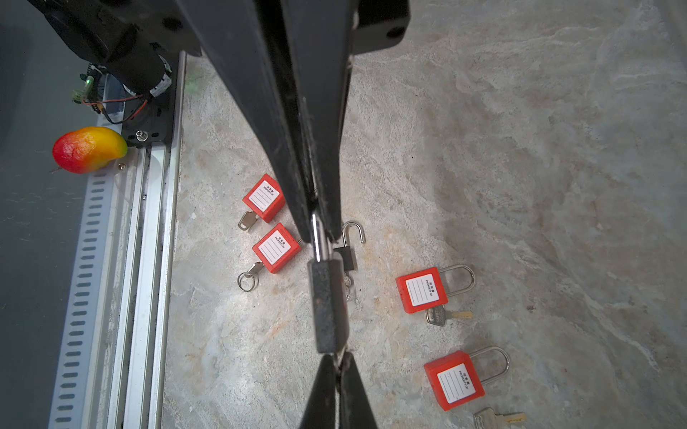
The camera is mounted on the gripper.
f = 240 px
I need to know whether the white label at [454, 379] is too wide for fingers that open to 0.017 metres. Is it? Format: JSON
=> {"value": true}
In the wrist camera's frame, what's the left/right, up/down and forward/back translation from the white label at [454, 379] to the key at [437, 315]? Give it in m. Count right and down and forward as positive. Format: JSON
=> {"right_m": -0.004, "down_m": -0.052, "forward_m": 0.030}
